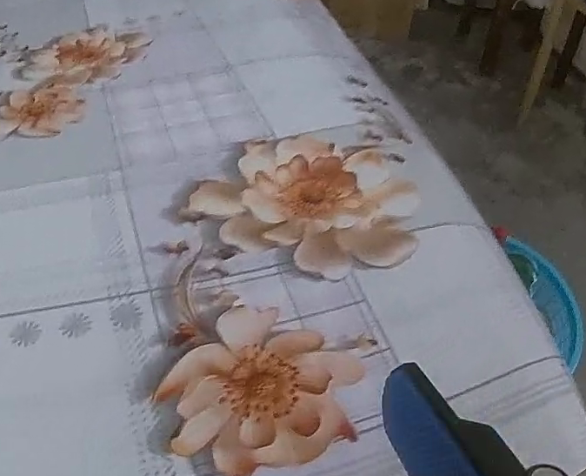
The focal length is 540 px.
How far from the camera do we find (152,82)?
0.381 meters

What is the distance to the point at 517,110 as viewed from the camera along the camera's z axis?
1.370 metres

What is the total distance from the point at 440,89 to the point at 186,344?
1.307 m

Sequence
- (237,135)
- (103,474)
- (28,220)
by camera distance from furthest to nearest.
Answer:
(237,135) > (28,220) > (103,474)

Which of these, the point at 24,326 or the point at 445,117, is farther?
the point at 445,117

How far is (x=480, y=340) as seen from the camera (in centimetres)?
25.7

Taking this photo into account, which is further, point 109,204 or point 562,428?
point 109,204

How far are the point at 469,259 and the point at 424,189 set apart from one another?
0.057 m

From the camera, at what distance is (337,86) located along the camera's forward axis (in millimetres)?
394

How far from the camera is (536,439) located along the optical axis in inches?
8.76

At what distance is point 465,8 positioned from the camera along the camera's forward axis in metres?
1.597

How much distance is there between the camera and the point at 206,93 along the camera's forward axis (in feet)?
1.231

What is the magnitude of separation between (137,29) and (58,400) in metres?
0.353

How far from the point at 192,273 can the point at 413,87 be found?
123.5 cm

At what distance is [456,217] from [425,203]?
21 mm

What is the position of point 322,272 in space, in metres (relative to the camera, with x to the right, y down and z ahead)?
(0.015, 0.018, 0.274)

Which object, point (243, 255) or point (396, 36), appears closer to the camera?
point (243, 255)

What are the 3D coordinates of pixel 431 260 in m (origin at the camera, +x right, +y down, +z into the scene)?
(0.077, 0.012, 0.288)

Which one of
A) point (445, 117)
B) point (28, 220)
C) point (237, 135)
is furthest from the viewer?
point (445, 117)

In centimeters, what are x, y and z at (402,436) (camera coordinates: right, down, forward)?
(2.5, 4.1, 10.6)

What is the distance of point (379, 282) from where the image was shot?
0.273 metres

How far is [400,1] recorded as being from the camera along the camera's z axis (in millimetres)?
1477

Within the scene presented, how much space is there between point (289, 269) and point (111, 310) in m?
0.091
